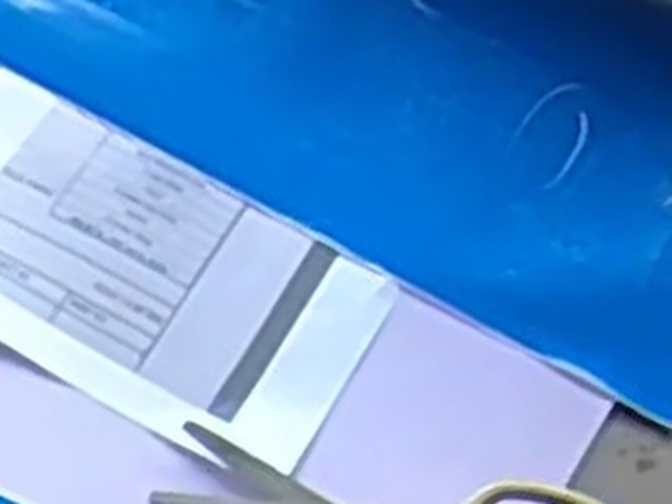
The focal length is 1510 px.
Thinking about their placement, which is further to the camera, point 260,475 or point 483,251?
point 483,251

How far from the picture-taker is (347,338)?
2.095 ft

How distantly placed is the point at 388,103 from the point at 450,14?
0.210ft

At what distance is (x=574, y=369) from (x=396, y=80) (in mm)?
163

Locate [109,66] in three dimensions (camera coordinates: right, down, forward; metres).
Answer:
(-0.104, -0.085, 0.699)

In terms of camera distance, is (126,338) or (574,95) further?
(574,95)

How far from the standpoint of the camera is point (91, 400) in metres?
0.610

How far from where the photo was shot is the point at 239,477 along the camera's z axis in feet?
1.958

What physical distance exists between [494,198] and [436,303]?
6.3 cm

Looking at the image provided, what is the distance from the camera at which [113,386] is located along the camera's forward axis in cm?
61.5

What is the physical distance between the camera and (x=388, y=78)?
70.9 centimetres

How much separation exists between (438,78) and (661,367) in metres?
0.170

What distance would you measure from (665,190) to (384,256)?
0.425 feet

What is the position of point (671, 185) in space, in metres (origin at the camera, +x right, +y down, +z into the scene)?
(0.150, -0.030, 0.687)

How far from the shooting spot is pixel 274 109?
69.7 cm

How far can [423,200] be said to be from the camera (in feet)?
2.246

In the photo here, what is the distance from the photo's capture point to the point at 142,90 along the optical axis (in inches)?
27.38

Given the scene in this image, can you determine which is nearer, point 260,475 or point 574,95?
point 260,475

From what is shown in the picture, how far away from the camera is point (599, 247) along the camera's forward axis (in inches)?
26.55

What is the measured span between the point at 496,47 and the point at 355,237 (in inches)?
4.78

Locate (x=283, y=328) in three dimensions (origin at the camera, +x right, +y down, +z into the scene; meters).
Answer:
(-0.022, 0.032, 0.639)
